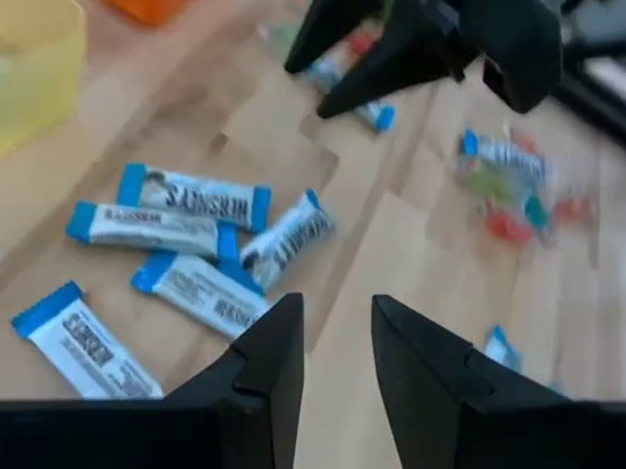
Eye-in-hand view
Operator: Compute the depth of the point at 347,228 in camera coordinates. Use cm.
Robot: Roughly 31.1 centimeters
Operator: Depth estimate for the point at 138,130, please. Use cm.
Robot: Roughly 28.1 centimeters
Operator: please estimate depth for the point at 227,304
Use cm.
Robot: Roughly 24.1 centimeters
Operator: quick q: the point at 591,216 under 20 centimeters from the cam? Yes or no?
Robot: No
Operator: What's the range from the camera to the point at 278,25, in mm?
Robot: Roughly 384 millimeters
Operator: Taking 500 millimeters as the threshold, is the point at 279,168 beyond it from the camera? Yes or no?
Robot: No
